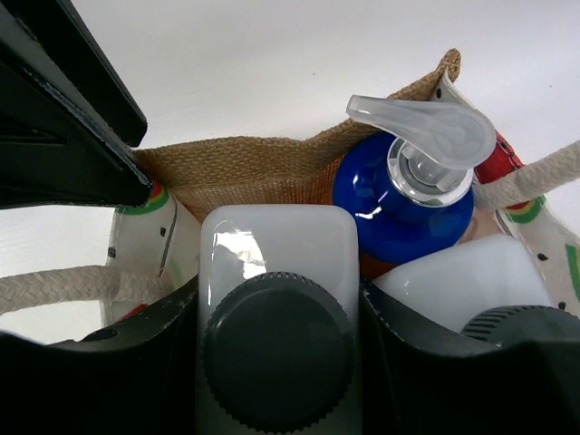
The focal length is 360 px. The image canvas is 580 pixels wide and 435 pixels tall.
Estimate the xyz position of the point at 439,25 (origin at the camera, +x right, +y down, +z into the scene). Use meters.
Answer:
(0.136, -0.178, 0.321)

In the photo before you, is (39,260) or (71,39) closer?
(71,39)

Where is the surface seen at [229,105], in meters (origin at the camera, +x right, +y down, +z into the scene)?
(-0.051, -0.098, 0.302)

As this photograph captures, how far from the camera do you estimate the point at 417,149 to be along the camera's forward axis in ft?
0.335

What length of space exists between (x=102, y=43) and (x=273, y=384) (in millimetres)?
359

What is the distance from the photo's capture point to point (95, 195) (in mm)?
109

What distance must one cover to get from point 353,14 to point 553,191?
0.229 m

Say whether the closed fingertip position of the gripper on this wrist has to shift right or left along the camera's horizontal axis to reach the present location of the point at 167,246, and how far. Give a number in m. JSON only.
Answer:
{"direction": "left", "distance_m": 0.044}

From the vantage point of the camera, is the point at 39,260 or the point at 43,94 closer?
the point at 43,94

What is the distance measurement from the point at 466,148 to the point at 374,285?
0.051 m

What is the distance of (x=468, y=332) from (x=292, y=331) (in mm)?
46

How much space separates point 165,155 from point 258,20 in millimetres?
258

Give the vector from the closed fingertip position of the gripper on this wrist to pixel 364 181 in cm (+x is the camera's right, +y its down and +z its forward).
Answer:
(3.2, -3.5, -1.7)

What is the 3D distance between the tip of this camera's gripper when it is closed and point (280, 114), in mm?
185

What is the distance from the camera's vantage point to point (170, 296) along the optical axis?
104 millimetres

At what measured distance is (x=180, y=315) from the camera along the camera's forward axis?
9.0cm

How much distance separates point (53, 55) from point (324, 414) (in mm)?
128

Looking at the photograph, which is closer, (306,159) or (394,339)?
(394,339)

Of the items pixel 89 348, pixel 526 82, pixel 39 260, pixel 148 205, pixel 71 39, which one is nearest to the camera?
pixel 89 348

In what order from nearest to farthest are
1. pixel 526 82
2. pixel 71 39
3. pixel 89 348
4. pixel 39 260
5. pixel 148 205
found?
pixel 89 348, pixel 71 39, pixel 148 205, pixel 39 260, pixel 526 82

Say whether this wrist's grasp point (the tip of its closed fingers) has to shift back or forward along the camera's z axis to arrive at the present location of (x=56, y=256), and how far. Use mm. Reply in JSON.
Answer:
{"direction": "forward", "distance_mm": 121}

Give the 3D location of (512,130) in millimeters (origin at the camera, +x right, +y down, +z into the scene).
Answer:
(184, -74, 290)

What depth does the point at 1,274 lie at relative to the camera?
0.874 ft

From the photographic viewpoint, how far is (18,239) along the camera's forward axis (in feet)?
0.899

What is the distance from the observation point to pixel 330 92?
0.303 metres

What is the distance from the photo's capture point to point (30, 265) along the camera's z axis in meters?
0.268

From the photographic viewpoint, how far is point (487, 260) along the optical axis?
9.9cm
